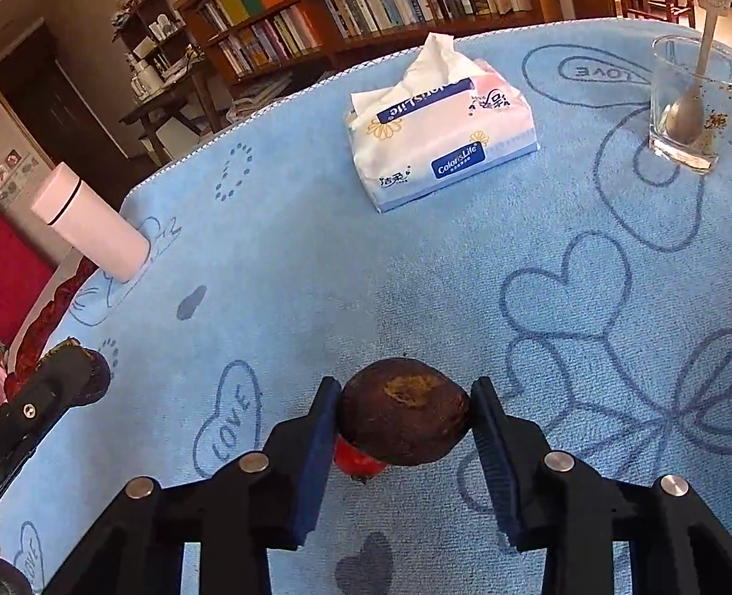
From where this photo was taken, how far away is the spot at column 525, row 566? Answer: 0.126m
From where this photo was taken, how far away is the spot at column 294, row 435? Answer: 0.089m
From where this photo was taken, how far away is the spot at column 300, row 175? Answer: 0.346m
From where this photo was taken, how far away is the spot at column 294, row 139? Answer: 0.372m
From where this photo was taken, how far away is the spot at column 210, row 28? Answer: 1.532m
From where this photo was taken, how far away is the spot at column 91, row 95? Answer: 3.201m
